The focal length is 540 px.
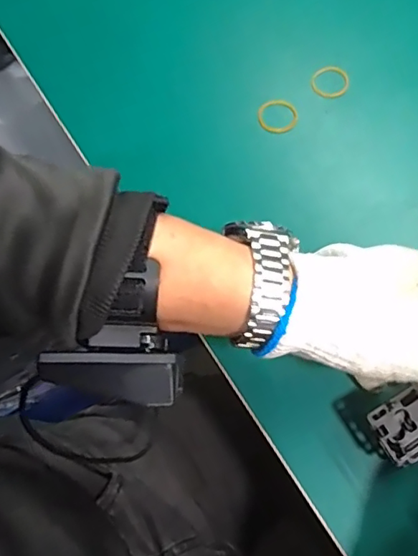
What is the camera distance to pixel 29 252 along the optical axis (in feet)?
0.860

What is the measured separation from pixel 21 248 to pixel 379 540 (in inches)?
10.51

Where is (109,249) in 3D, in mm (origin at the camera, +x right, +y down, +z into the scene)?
(-44, -13, 264)

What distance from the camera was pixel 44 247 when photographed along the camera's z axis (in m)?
0.262

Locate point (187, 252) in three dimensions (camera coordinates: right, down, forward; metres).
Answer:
(-0.009, -0.012, 0.272)

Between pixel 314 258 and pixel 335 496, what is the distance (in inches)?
6.29

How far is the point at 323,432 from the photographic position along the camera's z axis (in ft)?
1.170

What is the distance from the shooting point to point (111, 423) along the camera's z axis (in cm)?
51.6

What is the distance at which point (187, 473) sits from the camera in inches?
19.20

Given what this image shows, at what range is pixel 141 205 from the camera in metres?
0.279

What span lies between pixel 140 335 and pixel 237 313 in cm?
5.4

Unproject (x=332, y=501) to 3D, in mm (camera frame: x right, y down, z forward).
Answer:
(81, 146, 341)

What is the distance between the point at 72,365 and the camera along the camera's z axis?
0.963ft

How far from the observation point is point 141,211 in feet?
0.904

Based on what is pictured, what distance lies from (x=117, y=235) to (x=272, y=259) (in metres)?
0.077

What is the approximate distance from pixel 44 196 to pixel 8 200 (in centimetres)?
1.4

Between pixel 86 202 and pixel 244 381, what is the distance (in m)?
0.173

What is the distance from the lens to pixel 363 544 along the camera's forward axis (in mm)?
326
